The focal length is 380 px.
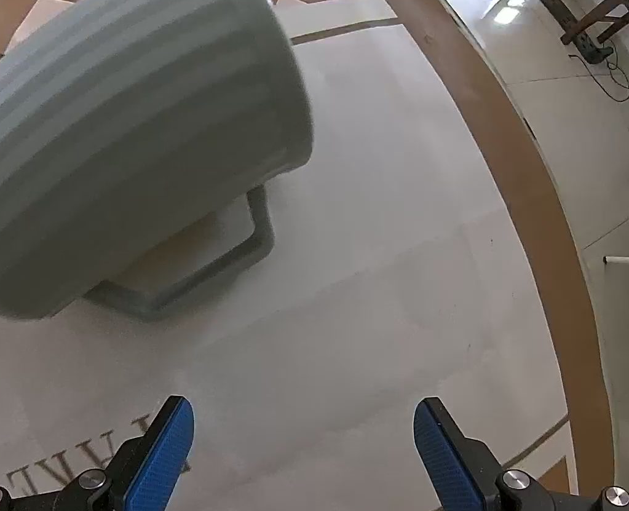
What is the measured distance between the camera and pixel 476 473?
0.07 meters

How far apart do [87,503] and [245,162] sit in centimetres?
8.7

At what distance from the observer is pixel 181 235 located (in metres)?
0.14

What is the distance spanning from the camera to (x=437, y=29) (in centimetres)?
17.6

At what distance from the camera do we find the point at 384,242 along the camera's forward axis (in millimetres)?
154

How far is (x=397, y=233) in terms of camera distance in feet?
0.51

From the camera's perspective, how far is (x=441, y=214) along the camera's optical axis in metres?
0.16

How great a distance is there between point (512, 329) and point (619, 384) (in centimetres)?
145.2

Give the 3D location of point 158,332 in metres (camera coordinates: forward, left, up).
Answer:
(0.136, 0.060, -0.029)

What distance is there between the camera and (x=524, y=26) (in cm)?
115.8

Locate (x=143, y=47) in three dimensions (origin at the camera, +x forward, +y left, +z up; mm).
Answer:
(65, 35, 45)

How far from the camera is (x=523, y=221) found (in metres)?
0.17

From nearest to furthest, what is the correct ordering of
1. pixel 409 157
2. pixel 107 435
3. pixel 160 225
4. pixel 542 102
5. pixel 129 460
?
pixel 129 460, pixel 160 225, pixel 107 435, pixel 409 157, pixel 542 102

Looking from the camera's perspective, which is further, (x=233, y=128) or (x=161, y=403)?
(x=161, y=403)

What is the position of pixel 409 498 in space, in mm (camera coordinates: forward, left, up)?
(142, -44, -108)

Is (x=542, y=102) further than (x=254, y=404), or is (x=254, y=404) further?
(x=542, y=102)

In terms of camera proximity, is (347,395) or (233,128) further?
(347,395)

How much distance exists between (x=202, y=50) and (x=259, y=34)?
0.041ft

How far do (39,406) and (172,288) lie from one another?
8.3cm

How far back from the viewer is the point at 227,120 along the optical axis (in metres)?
0.08

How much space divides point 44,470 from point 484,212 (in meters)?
0.24

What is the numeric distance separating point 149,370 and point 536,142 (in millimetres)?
219

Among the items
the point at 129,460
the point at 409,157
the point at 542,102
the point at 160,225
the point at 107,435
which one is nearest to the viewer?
the point at 129,460
